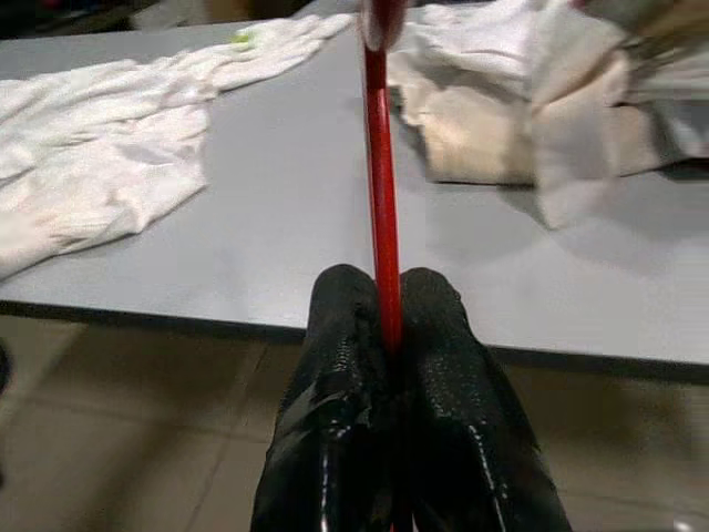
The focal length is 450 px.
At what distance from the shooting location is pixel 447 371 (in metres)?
0.06

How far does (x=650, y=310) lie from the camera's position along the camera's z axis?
233 mm

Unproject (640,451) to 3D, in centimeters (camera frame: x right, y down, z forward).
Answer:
(55.1, 37.1, 86.2)

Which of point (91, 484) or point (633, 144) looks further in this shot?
point (91, 484)

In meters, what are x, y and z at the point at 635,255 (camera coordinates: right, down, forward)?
(0.165, -0.002, 0.262)

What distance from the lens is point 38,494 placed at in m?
0.86

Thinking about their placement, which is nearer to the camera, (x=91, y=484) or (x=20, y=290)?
(x=20, y=290)

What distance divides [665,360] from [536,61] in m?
0.18

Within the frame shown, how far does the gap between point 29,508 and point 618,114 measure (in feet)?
3.64

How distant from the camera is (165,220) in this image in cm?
32.6

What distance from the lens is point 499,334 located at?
22.8 cm

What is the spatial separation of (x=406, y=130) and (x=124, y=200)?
234 millimetres

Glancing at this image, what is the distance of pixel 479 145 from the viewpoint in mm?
338

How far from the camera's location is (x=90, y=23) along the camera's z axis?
0.98 m

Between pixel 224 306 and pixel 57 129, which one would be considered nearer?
pixel 224 306

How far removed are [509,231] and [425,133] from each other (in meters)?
0.11

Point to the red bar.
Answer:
(379, 167)

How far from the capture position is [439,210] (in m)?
0.31
